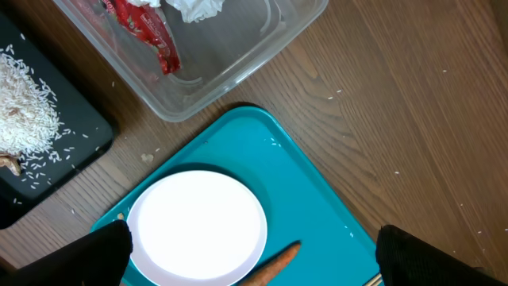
The tray near (317,191) sits 38 cm from the camera.
Taken left-right from the claw, the carrot near (275,264) is located 3 cm to the right.
For alignment with the plate near (197,226), the direction of travel is left.
Looking through the camera, the red wrapper near (147,32) is about 26 cm away.
Ignoring sideways offset, the carrot near (275,264) is ahead of the fingertips along the gripper's pointing direction by 19 cm.
